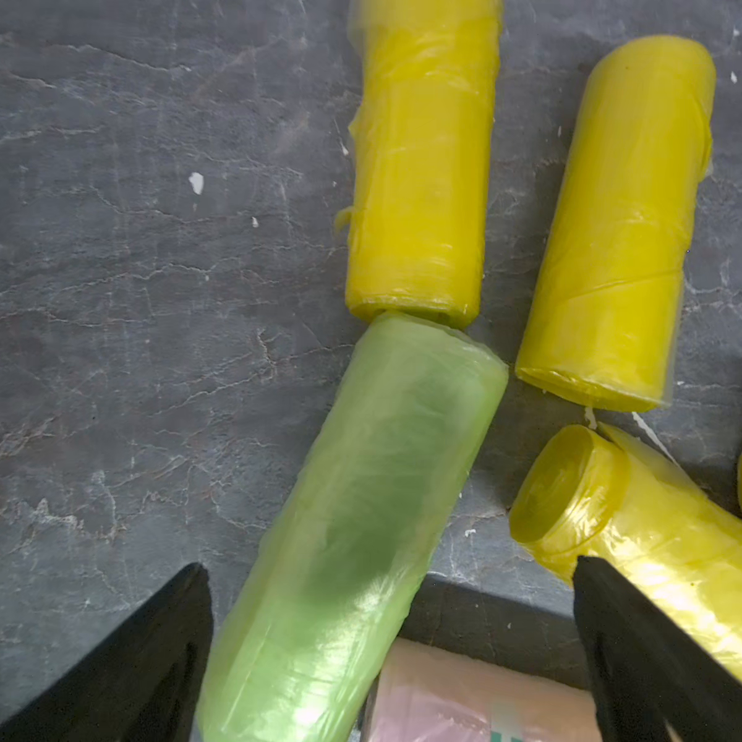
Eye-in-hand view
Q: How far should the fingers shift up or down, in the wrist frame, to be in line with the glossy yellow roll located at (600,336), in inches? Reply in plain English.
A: A correction of 1.2 inches up.
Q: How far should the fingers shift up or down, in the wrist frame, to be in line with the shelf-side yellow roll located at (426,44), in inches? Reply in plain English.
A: A correction of 4.5 inches up.
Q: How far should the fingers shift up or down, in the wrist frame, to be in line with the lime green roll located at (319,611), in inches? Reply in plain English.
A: A correction of 1.4 inches down.
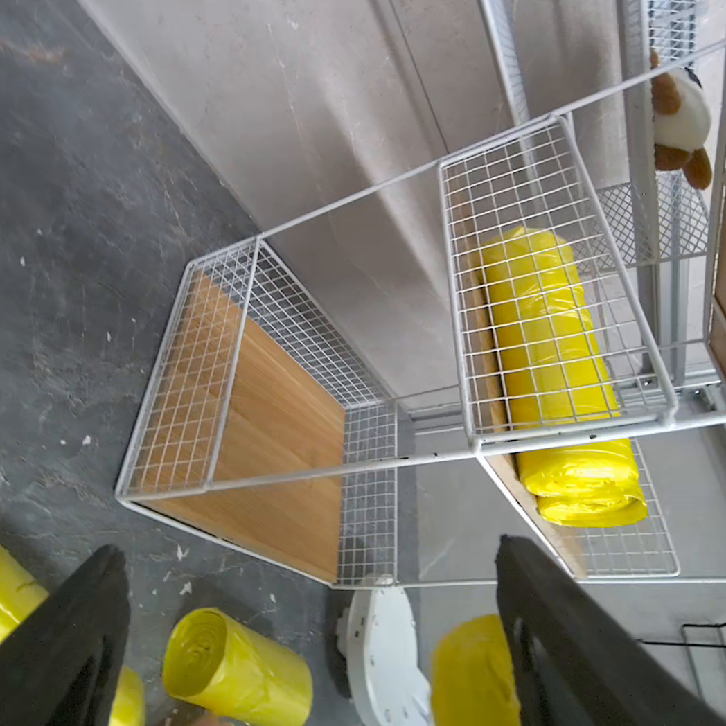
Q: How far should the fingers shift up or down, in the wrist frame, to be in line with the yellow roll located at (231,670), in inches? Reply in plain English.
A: A correction of 9.6 inches down.
